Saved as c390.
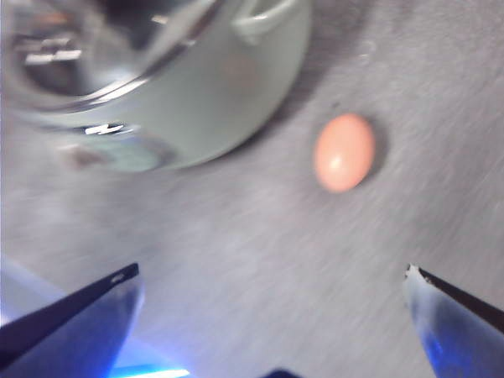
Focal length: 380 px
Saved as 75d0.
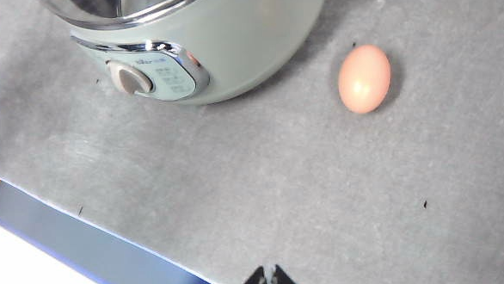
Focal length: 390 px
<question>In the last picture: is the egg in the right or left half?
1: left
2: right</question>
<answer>2</answer>
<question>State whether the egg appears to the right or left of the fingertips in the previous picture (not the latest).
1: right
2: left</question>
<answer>1</answer>
